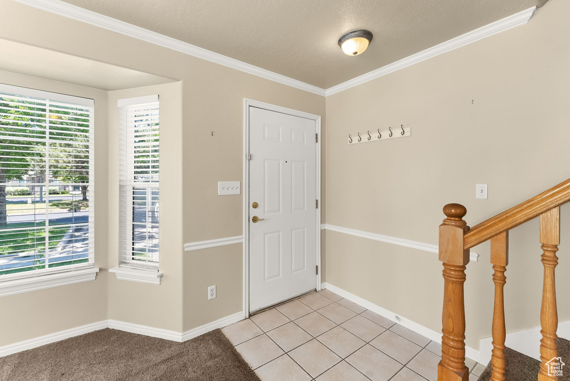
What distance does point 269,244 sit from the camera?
2.71 metres

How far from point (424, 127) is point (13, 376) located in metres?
3.73

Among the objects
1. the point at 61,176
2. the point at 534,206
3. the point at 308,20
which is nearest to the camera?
the point at 534,206

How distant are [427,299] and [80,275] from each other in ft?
10.2

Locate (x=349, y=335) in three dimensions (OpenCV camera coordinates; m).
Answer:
(0.59, 1.32, 2.24)

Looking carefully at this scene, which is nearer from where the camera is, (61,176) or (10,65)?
(10,65)

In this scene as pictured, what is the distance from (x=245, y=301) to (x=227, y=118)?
1.84 m

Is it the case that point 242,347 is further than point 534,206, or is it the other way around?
point 242,347

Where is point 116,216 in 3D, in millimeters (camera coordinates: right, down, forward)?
(-1611, 252, 2340)

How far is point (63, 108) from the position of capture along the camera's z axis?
2.17 m

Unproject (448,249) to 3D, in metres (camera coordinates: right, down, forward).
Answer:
(0.73, 0.26, 1.09)

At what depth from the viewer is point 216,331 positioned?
2.29m

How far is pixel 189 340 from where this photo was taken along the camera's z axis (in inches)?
84.9

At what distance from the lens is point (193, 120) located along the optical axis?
2.20 m

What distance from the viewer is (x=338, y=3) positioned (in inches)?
63.8

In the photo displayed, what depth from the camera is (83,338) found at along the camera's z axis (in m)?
2.15

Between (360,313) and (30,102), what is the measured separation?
141 inches

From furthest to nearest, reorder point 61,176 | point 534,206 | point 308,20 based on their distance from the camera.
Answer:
point 61,176, point 308,20, point 534,206

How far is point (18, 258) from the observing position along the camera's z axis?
2.01 m

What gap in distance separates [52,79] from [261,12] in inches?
74.1

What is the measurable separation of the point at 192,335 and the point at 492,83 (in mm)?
3200

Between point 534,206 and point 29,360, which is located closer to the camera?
point 534,206

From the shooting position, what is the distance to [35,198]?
6.82ft
